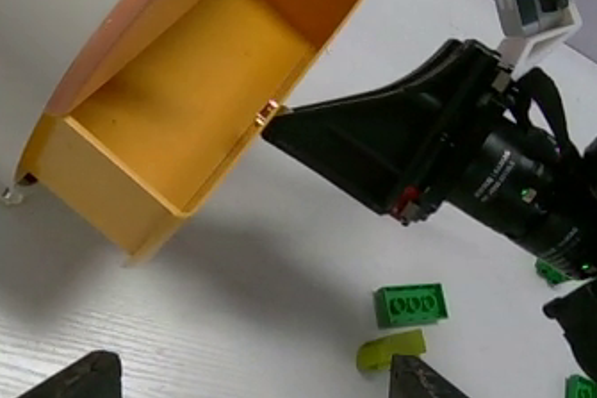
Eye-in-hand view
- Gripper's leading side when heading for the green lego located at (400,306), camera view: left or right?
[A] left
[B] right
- B
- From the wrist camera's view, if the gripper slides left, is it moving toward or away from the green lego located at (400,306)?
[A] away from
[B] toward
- A
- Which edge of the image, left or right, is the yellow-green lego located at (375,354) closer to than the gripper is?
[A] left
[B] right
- B
